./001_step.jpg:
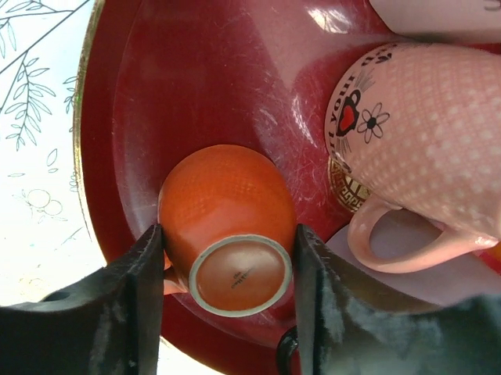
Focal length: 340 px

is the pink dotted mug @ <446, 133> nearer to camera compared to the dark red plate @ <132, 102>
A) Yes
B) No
A
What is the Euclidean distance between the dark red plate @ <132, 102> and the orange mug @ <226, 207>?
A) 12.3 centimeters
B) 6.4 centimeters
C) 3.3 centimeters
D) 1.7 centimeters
B
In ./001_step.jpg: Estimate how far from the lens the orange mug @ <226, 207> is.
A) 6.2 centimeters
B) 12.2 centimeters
B
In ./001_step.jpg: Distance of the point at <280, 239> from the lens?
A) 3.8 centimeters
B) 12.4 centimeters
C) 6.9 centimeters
B
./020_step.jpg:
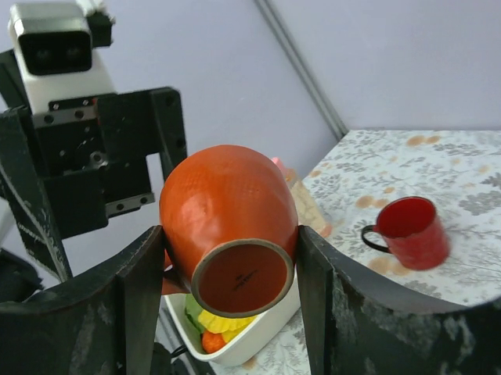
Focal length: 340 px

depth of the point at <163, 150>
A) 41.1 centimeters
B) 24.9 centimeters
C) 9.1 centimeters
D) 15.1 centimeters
B
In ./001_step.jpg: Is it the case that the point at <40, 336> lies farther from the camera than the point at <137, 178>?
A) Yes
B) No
B
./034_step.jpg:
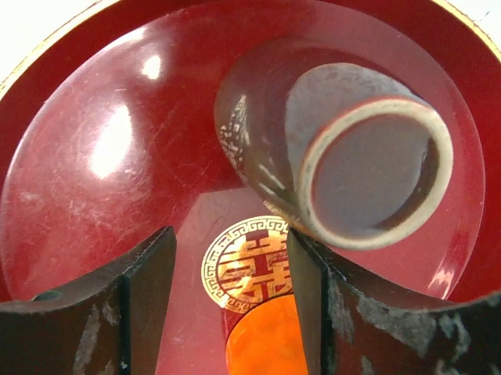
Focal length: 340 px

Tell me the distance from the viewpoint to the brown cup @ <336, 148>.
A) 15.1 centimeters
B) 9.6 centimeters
B
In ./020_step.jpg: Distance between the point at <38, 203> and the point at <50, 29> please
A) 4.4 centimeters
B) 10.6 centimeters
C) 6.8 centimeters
B
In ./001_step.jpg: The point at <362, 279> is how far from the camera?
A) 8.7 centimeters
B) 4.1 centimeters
A
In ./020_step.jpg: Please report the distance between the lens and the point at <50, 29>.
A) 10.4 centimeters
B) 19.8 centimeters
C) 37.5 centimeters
B
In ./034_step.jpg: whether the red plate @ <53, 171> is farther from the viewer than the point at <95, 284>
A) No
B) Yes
B
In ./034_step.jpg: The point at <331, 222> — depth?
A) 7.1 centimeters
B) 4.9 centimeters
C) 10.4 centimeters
C
